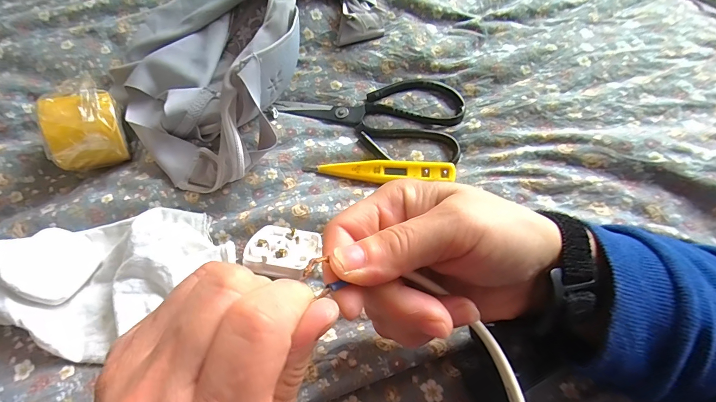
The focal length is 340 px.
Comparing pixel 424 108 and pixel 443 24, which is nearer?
pixel 424 108

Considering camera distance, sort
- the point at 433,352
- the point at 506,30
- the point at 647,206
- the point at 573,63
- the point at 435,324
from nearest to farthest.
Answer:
the point at 435,324 < the point at 433,352 < the point at 647,206 < the point at 573,63 < the point at 506,30

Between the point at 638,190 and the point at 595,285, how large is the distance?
13.0 centimetres

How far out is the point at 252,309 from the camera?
0.345 feet

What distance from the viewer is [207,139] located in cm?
29.7

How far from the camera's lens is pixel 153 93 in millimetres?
319

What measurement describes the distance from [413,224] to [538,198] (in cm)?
15.9

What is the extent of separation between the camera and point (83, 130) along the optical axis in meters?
0.27

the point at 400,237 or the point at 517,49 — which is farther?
the point at 517,49

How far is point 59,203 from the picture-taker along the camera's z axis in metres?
0.28

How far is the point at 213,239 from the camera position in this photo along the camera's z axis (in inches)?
10.41

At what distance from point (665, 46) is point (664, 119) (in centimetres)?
8.2

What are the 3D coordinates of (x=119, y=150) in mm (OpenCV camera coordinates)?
(-200, -43, 285)

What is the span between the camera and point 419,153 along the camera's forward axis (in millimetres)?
300

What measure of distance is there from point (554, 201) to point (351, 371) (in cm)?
19.0

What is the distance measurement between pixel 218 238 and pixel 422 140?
19.2 cm

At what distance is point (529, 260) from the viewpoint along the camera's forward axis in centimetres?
14.8

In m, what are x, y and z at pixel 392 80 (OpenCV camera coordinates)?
(0.034, -0.119, 0.336)

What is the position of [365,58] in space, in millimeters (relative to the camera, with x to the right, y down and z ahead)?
(8, -140, 333)

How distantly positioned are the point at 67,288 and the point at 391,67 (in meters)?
0.32

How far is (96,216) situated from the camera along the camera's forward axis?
0.27m

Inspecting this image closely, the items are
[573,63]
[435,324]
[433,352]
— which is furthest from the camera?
[573,63]

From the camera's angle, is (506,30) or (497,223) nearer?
(497,223)
